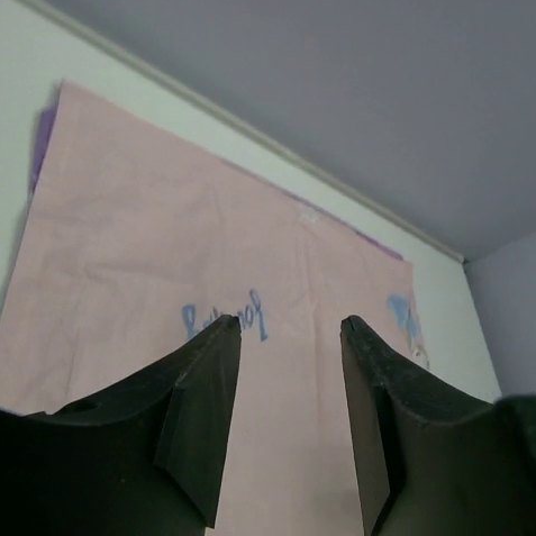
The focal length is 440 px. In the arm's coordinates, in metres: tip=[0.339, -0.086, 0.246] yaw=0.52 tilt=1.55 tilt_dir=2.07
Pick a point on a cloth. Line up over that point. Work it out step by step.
Cloth: at (151, 238)
Where the gripper would land: (61, 456)
Error right in the image ~ 0.017 m
Error up in the image ~ 0.197 m
Image right, in the arm's axes = (cos(yaw), sin(yaw)) = (cos(0.52), sin(0.52)) = (0.868, 0.497)
Image up, in the arm's axes = (-sin(yaw), cos(yaw)) = (-0.497, 0.868)
Move = error right * image right + error up * image up = 0.017 * (0.868, 0.497) + 0.197 * (-0.497, 0.868) = (-0.083, 0.179) m
New position = tip + move = (0.339, -0.086) + (-0.083, 0.179) = (0.256, 0.093) m
Length of the move = sqrt((-0.083)**2 + 0.179**2) = 0.197 m
Lined up before moving (within 0.02 m)? 0.197 >= 0.02, so no
